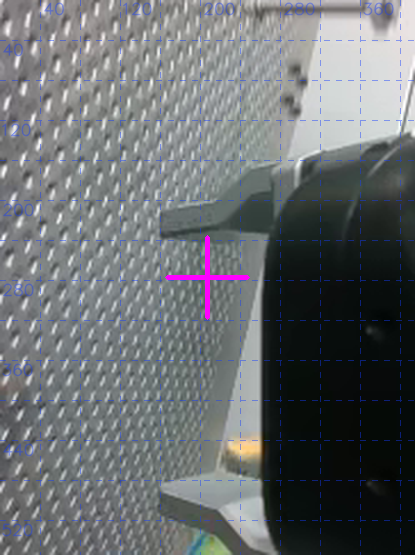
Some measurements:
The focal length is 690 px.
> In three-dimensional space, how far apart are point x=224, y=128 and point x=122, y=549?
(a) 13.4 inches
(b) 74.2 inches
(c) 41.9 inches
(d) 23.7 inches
a
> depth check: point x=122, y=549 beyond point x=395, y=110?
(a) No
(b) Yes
a
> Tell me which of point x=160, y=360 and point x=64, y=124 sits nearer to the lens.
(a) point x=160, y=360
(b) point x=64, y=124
b
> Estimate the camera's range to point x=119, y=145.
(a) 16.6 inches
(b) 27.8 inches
a
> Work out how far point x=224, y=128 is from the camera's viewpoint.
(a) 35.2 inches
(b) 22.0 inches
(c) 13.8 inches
b
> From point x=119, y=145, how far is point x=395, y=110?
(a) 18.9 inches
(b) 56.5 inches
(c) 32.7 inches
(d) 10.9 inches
c
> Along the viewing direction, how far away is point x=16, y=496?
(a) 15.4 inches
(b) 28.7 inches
a
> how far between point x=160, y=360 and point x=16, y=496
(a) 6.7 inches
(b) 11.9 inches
a
